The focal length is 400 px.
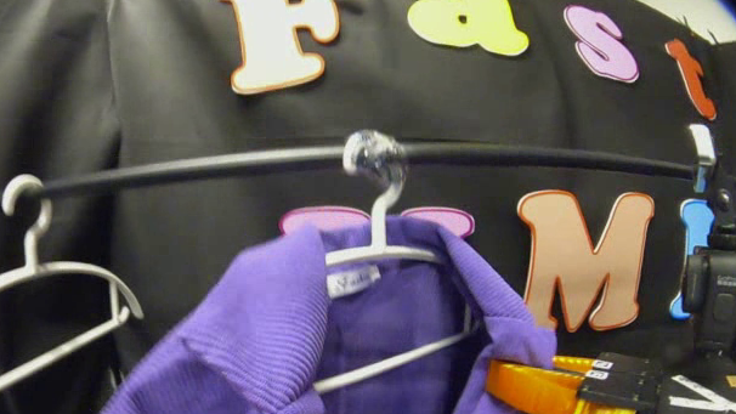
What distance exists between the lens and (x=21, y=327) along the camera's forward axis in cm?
36.0

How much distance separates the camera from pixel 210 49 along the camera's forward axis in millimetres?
643

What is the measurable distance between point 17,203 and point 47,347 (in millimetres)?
375

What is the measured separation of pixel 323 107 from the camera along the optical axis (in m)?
0.631

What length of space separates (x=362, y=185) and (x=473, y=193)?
18.2cm

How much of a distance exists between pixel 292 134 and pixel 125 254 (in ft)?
1.279

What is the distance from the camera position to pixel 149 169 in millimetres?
249

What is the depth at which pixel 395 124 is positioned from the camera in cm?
63.2

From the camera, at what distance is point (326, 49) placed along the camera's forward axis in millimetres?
636

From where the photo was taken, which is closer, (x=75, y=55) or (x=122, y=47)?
(x=75, y=55)

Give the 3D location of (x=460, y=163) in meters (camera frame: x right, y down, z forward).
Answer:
(0.072, -0.039, 0.293)

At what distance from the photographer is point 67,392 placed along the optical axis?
17.02 inches

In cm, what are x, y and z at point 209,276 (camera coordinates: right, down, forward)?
(-26.6, 13.1, 60.5)

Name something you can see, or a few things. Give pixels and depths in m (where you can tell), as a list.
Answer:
- purple ribbed garment (247, 374)
- empty white hanger (4, 327)
- mount (709, 283)
- black rail (222, 166): 0.258 m

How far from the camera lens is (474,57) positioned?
2.116 ft

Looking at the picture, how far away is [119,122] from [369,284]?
623mm
